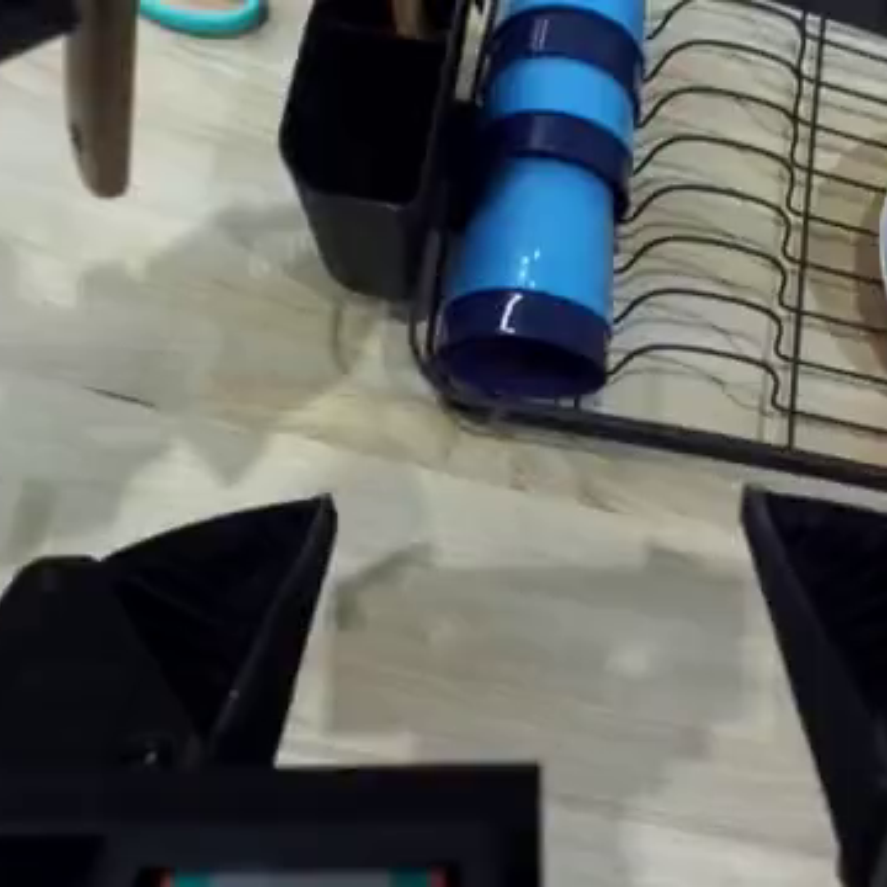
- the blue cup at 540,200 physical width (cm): 7
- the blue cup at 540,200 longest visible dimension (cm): 10
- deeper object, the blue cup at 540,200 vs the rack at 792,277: rack
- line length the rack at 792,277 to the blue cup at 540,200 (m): 0.18
